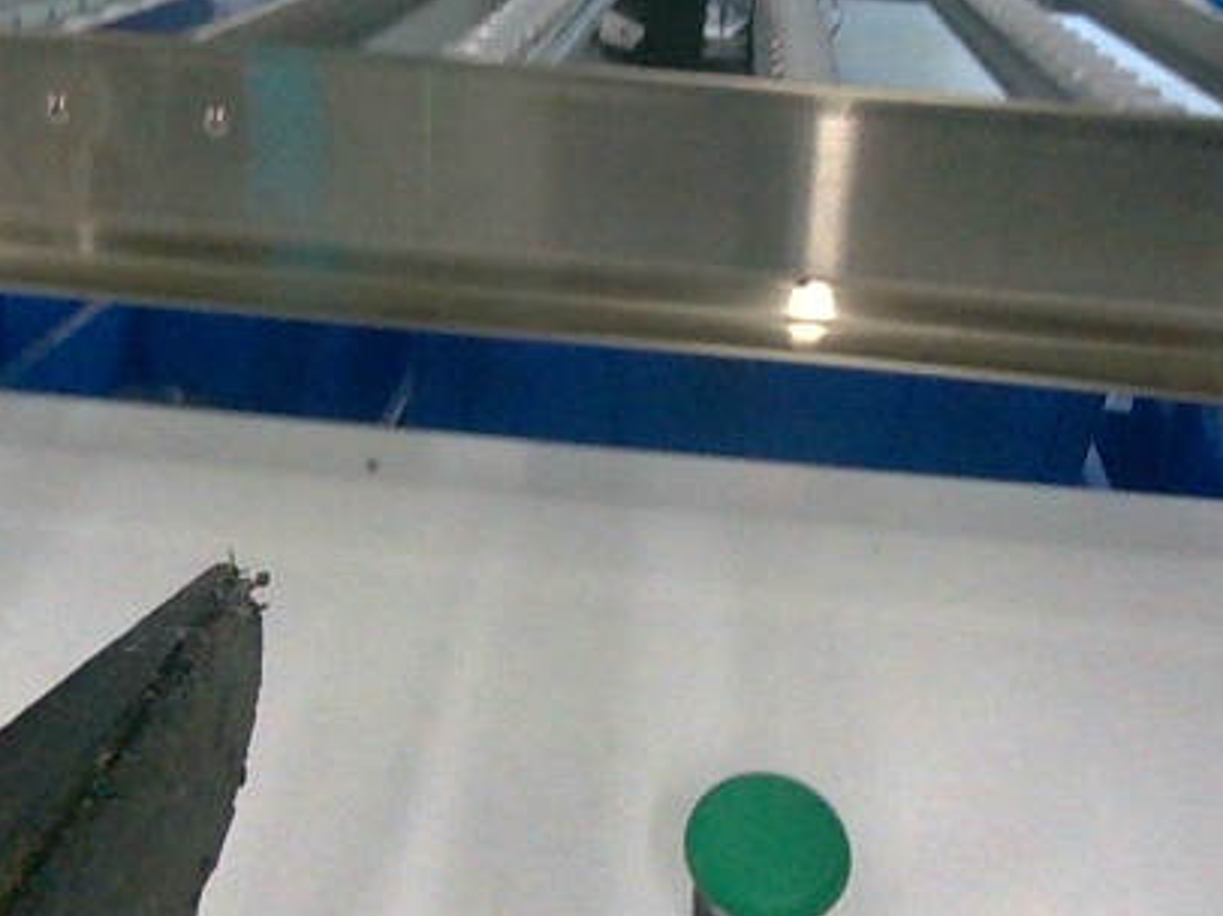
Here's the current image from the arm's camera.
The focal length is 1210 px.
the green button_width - 3.5 cm
